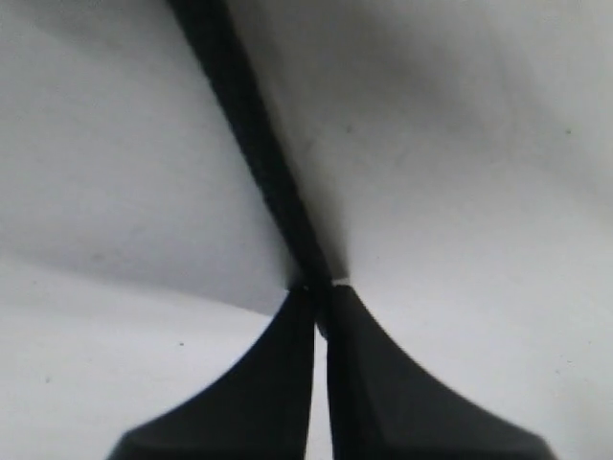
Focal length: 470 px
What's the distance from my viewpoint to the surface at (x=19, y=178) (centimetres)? 7.7
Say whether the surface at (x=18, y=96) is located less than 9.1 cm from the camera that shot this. yes
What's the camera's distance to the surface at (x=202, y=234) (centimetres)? 9.5
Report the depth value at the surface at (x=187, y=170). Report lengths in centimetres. 8.1
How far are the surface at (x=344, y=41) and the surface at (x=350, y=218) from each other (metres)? 0.040
